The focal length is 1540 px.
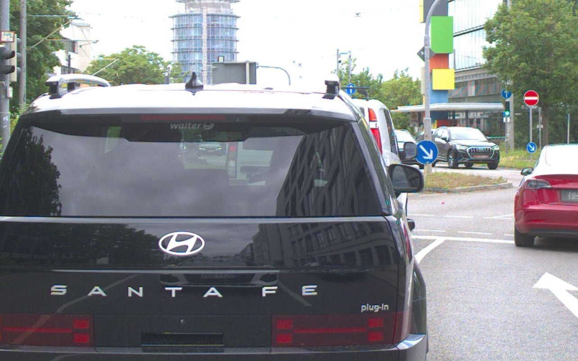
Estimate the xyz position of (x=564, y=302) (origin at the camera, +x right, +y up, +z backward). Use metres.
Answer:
(2.49, -1.10, -13.99)

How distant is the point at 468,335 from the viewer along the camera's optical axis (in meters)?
11.5

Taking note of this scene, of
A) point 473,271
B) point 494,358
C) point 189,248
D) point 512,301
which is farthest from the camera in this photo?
point 473,271

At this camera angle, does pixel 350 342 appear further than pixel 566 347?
No

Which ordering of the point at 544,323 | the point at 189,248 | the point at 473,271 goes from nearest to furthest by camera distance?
the point at 189,248, the point at 544,323, the point at 473,271

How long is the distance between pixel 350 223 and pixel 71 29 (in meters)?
69.2

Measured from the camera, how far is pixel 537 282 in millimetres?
15949

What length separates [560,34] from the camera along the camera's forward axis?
7969 cm

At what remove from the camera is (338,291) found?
5.44 meters

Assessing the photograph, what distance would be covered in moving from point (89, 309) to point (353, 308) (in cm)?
94

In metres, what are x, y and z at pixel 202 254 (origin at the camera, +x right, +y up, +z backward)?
(-0.30, -0.26, -5.38)

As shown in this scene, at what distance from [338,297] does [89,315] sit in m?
0.89

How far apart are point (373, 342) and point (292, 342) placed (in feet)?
0.95

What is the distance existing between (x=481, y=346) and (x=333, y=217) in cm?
562

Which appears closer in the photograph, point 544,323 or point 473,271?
point 544,323

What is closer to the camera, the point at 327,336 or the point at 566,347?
the point at 327,336

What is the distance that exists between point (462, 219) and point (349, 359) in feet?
70.3

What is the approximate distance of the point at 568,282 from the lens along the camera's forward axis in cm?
1598

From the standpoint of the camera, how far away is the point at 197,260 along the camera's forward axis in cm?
558

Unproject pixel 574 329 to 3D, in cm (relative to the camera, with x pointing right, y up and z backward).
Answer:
(219, -113, -1185)

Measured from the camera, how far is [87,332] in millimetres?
5427

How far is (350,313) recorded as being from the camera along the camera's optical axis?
5422 mm

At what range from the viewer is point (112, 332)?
5501 millimetres
